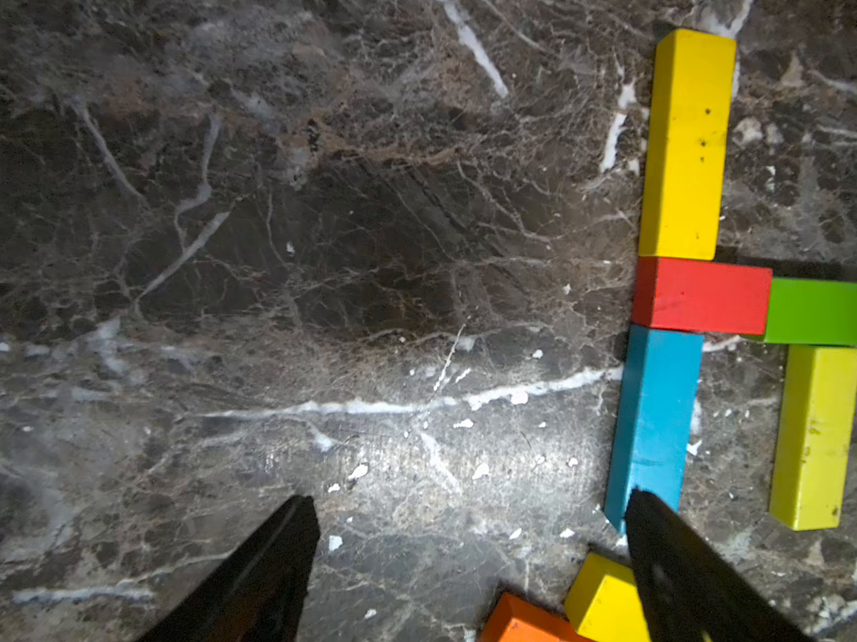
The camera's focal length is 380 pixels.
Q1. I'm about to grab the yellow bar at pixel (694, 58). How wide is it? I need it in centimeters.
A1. approx. 3.2 centimeters

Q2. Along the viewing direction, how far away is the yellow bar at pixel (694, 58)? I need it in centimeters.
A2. approx. 16.1 centimeters

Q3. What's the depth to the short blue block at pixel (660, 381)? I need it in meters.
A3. approx. 0.169 meters

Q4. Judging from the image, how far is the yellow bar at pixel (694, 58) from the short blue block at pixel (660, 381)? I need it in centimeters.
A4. approx. 13.1 centimeters

